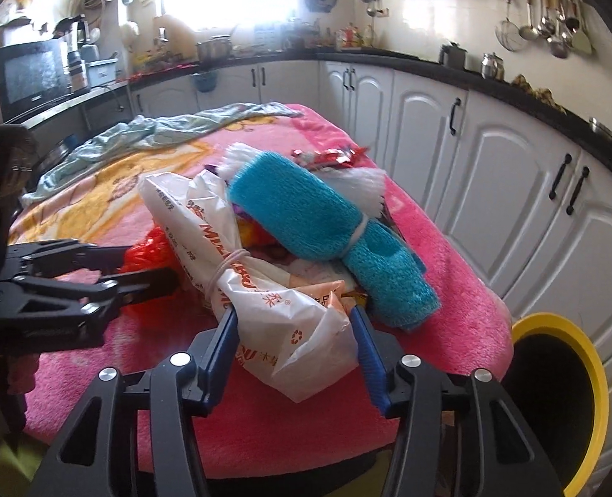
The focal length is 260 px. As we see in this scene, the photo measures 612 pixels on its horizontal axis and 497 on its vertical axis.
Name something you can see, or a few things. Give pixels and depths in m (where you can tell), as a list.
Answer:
- white tissue wrapper (273, 302): 0.107 m
- yellow-rimmed bin (581, 356)

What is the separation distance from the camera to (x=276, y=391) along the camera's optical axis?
0.451 feet

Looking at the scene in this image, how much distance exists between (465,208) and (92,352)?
0.93m

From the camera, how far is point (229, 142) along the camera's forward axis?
17.44 inches

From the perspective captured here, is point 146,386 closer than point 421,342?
Yes

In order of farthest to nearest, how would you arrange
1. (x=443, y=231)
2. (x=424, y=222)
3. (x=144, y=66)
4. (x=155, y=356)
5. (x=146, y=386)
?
1. (x=144, y=66)
2. (x=443, y=231)
3. (x=424, y=222)
4. (x=155, y=356)
5. (x=146, y=386)

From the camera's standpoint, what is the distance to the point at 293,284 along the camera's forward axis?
136 millimetres

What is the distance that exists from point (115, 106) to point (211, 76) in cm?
68.1

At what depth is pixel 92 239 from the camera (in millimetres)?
240

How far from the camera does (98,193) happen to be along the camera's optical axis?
0.33 m

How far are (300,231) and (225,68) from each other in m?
1.64

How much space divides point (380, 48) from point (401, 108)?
1.19 m

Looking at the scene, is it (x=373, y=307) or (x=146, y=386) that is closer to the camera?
(x=146, y=386)

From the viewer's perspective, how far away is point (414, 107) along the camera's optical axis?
0.80 m

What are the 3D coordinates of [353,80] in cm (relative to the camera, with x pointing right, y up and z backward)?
(26.0, 88.6, -112.3)

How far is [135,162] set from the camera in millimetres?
410

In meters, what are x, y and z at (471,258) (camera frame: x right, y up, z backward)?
(0.563, -0.035, -0.737)

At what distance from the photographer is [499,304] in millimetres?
188
